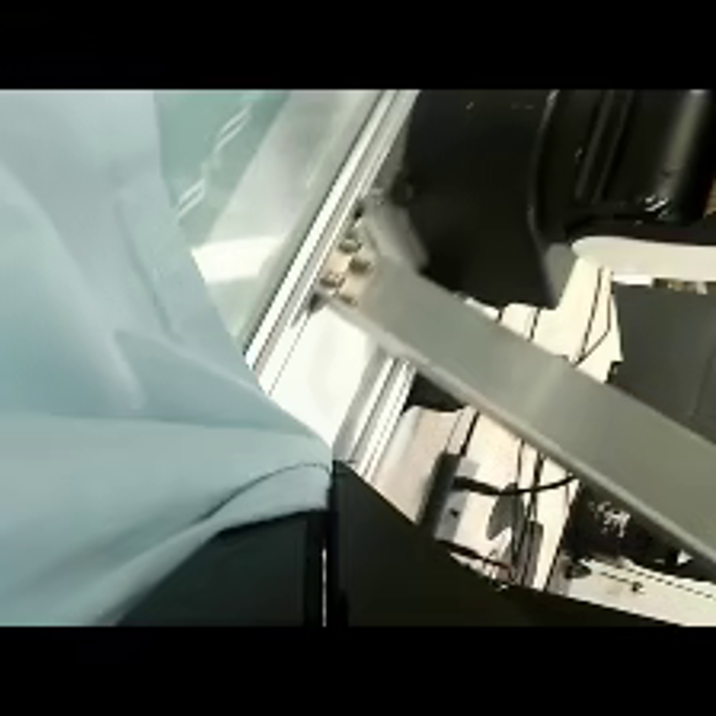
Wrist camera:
(1) Camera-to-surface at (679, 116) range in centimetres? Just the number.
Solution: 34.9
(2) What's the depth to the surface at (145, 132) in centimetres? Just the number.
Solution: 27.2
(3) depth from camera for the surface at (164, 225)
Report lengths in centimetres. Just the number.
Solution: 28.8
(4) Does the surface at (126, 123) appear deeper in the image than the surface at (410, 458)? (Y/N)
Solution: N
(5) What depth does the camera see the surface at (55, 353) at in centimetres? Just the number.
Solution: 25.0
